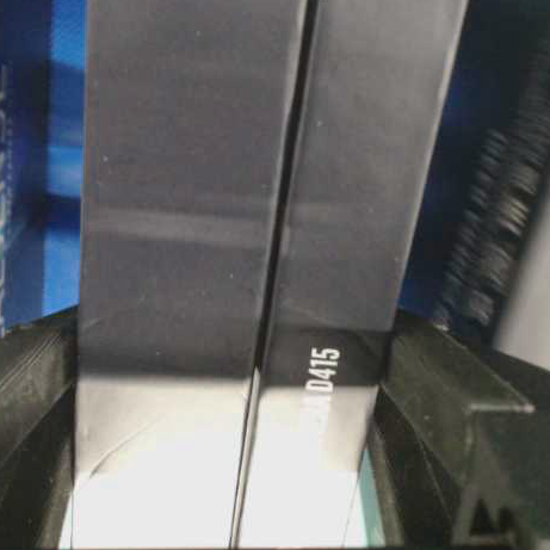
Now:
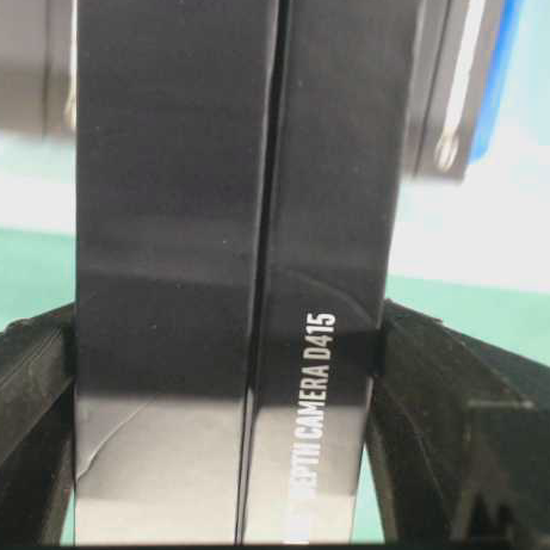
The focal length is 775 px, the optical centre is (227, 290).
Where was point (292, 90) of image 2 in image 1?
moved
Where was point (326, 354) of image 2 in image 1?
moved
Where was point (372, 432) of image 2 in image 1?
on the gripper
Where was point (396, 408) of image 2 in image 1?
on the gripper
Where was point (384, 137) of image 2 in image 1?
moved
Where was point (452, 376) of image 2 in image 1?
on the gripper
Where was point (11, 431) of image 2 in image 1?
on the gripper
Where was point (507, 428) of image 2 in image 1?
on the gripper
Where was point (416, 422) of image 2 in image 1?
on the gripper
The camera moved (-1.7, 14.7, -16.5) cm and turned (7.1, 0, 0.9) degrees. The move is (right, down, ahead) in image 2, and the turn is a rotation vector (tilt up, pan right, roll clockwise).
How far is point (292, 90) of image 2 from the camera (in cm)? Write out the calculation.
Same point in image 1: it moved, so can't triangulate
Depth by eye ~ 10.7 cm
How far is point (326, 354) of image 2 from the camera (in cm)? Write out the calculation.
Same point in image 1: it moved, so can't triangulate
Depth by eye ~ 12.1 cm
